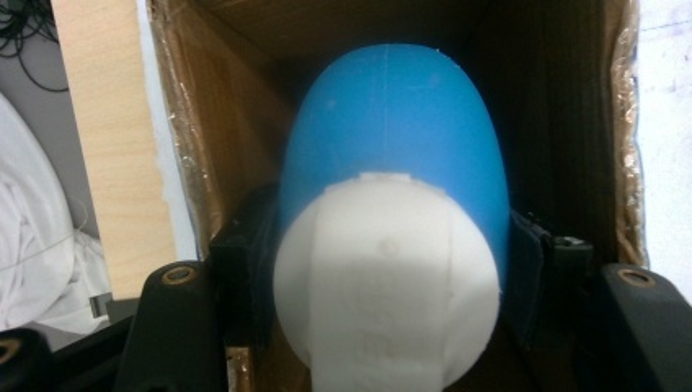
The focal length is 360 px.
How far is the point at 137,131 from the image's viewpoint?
0.28 meters

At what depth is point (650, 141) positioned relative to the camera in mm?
213

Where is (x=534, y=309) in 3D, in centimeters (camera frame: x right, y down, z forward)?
(4.1, 2.5, 7.7)

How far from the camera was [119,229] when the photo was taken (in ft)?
0.98

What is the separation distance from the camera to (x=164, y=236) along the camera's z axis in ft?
0.96

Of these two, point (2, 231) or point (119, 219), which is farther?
point (2, 231)

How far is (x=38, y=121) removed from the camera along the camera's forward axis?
105.9 centimetres

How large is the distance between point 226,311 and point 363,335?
33 mm

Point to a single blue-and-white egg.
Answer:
(392, 203)

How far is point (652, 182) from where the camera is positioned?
21.5 centimetres

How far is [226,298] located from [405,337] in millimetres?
39

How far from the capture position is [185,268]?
7.4 centimetres

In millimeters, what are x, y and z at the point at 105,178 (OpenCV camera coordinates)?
(-203, -15, 296)

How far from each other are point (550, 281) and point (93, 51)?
0.35m

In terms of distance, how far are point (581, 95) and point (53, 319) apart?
1.41m

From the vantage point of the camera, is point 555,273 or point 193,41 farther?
point 193,41

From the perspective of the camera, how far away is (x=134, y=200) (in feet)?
0.96

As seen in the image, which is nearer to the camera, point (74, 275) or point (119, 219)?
point (119, 219)
